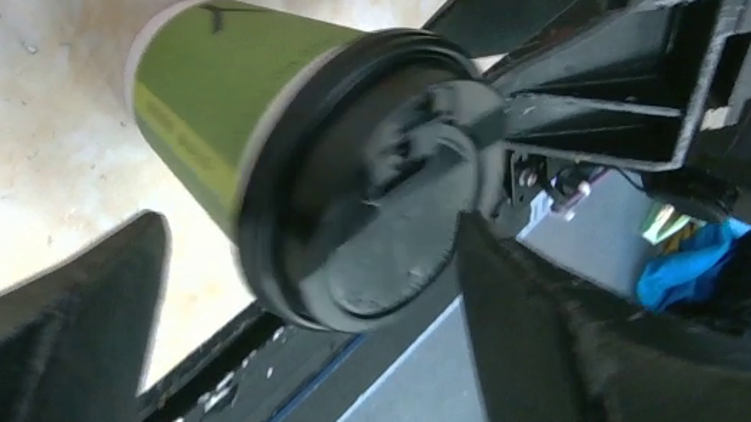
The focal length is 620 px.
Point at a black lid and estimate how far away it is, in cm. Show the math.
Pixel: (368, 176)
Endpoints: (276, 312), (461, 54)
Size in pixels = √((461 - 276)² + (312 - 54)²) = 317 px
Physical size ≈ 8.2 cm
Distance from the camera = focal length × physical size / size in pixels = 620 × 8.2 / 317 = 16.0 cm
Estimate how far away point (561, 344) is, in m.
0.083
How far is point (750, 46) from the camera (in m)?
0.168
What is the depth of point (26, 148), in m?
0.215
